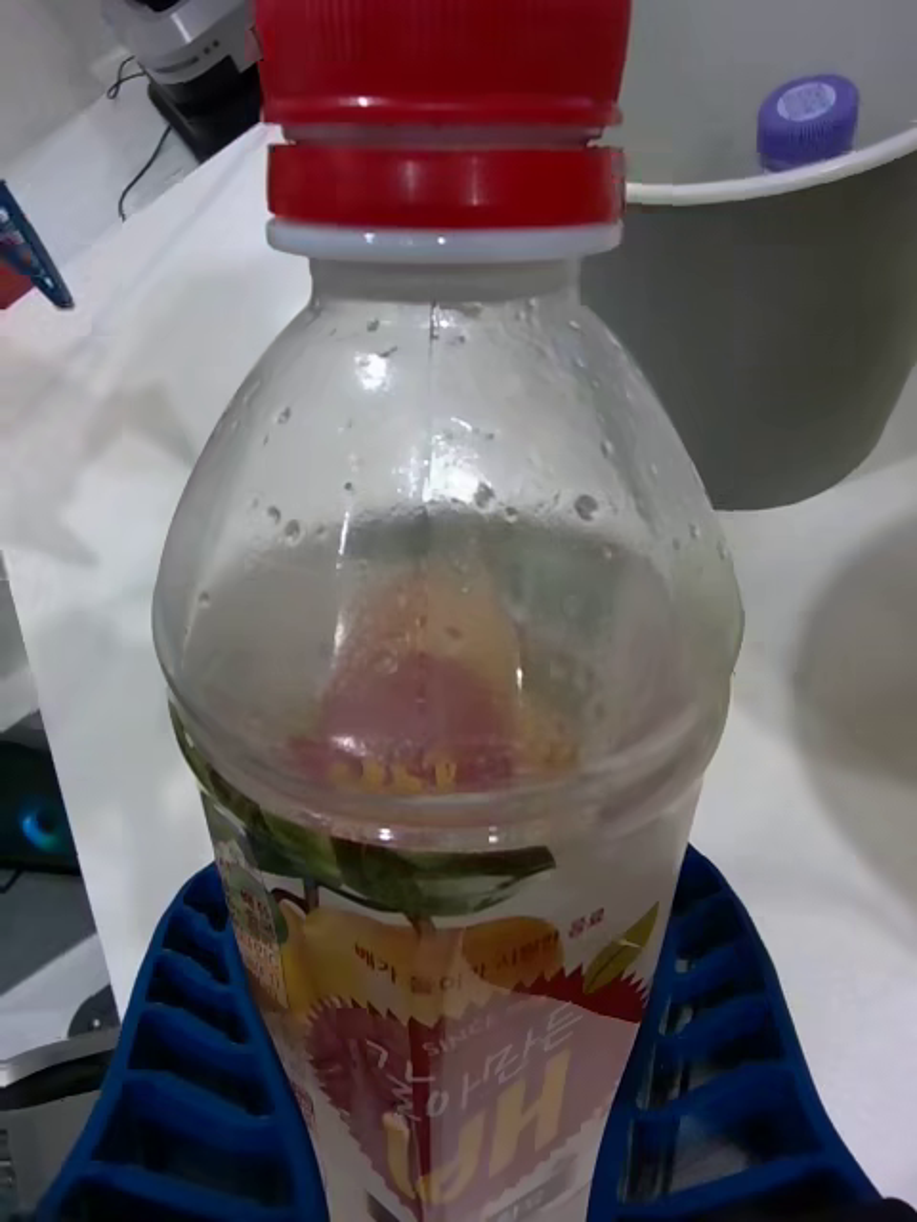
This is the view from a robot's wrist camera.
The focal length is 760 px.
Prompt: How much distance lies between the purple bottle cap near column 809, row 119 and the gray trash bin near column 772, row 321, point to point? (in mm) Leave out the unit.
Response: 90

